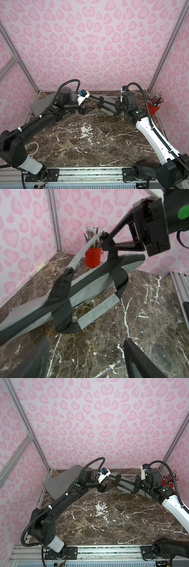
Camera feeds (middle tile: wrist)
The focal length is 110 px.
How far is the grey laptop bag at (36, 313) from the end effector fingertips, in cm?
11.9cm.
